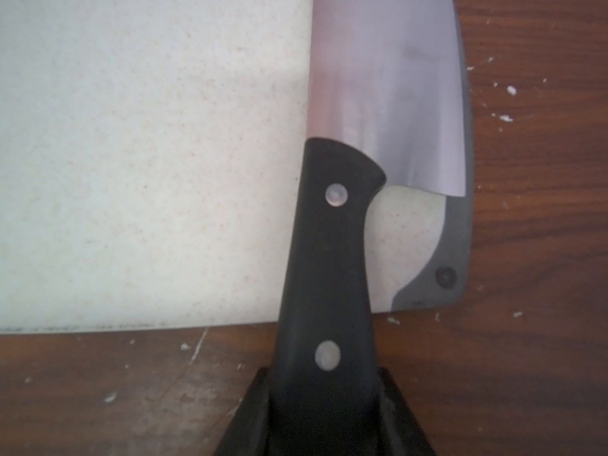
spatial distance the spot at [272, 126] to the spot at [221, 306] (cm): 7.7
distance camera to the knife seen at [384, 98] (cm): 10.7
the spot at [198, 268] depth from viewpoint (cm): 10.8
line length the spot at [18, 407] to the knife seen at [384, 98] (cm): 18.4
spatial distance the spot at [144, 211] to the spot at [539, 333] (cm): 17.3
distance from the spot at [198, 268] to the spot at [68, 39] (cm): 12.5
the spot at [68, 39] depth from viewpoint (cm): 12.9
